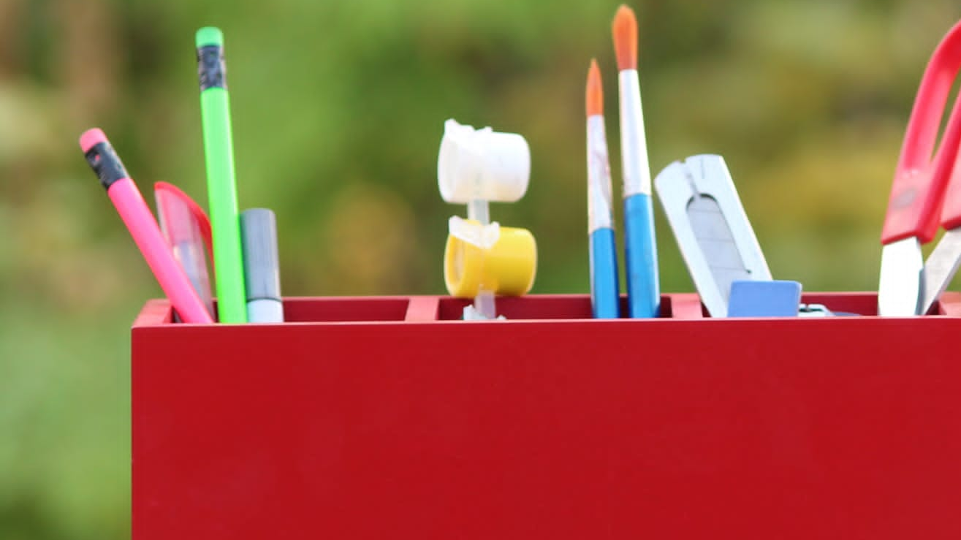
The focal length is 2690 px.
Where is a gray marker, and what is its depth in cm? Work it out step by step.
Location: (261, 266)
Opposite edges: (256, 210), (267, 322)
Size in pixels = sqrt((267 - 256)**2 + (322 - 210)**2) = 113 px
True size ~ 3.1 cm
Depth = focal length * true size / size in pixels = 2690 * 3.1 / 113 = 73.8 cm
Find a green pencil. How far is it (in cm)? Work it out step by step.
Location: (221, 176)
Opposite edges: (207, 26), (233, 321)
Size in pixels = sqrt((233 - 207)**2 + (321 - 26)**2) = 296 px
True size ~ 8.1 cm
Depth = focal length * true size / size in pixels = 2690 * 8.1 / 296 = 73.6 cm
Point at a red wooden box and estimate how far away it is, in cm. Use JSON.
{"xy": [555, 506], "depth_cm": 70.8}
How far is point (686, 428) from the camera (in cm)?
70.9
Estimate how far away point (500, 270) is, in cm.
73.9
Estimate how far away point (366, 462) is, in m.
0.71
